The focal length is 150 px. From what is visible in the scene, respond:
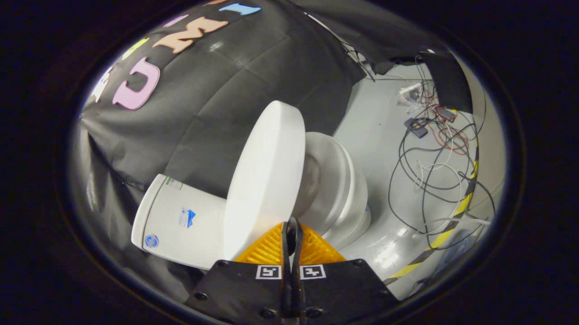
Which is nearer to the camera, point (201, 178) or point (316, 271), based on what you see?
point (316, 271)

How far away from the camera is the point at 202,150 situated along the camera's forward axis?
23.41 inches

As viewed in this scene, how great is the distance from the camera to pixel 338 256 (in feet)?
0.26

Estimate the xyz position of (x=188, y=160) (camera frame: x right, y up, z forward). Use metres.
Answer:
(-0.497, 0.045, 0.583)

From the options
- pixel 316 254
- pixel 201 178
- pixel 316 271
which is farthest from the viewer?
pixel 201 178

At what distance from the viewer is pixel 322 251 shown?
0.09 m

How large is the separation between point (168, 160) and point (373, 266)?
38.49 inches

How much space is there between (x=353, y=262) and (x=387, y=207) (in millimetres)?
458

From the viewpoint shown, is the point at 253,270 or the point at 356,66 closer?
the point at 253,270

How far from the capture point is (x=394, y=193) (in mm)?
421

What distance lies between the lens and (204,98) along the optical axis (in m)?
0.48

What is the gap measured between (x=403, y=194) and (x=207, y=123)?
834mm

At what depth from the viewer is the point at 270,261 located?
7.7 cm

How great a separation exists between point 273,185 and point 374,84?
3.684ft

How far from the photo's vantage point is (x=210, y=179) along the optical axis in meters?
0.67

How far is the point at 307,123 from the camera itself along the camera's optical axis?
73.4 cm

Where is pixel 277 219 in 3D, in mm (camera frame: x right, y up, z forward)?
(-14, -55, 131)

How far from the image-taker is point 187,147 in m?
0.56

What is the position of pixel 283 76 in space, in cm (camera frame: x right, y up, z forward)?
(-4.5, 48.7, 56.4)

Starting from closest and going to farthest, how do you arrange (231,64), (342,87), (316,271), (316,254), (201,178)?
(316,271)
(316,254)
(231,64)
(201,178)
(342,87)

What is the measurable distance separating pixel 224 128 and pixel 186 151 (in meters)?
0.23

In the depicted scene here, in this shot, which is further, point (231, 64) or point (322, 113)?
point (322, 113)

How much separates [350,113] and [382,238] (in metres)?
0.75
